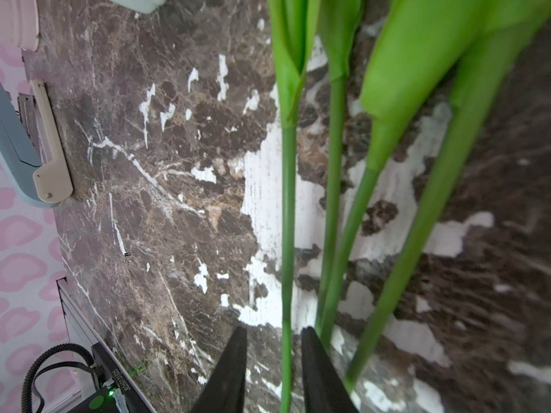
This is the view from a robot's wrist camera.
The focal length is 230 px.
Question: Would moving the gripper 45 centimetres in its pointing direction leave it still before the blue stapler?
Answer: No

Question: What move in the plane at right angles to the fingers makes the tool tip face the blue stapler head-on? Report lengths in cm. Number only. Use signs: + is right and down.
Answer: (-30.0, -3.2)

